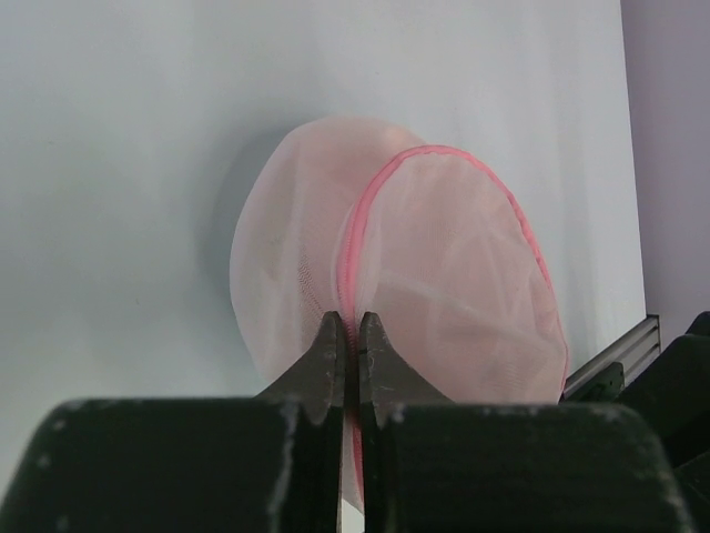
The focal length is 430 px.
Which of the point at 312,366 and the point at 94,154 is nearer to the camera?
the point at 312,366

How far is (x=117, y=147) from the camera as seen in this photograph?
0.19m

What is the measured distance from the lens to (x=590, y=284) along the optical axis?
0.54m

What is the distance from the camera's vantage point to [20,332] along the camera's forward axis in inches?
6.41

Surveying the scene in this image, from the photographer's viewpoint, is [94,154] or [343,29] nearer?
[94,154]

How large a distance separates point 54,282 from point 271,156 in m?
0.12

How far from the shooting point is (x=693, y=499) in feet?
0.35

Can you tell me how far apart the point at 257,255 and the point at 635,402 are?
0.16 metres

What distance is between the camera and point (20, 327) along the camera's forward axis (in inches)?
6.41

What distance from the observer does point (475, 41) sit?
0.37 metres

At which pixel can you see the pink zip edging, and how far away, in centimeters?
(351, 250), 14.5 centimeters

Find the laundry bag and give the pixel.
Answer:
[444, 278]

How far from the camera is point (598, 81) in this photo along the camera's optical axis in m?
0.57

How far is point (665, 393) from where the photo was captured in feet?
0.40

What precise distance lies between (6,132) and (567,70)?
538 mm

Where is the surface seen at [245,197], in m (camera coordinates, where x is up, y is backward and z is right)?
(0.038, -0.226, -0.059)

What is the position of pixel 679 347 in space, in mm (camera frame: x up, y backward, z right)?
(-22, -122, 92)

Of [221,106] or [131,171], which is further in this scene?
[221,106]
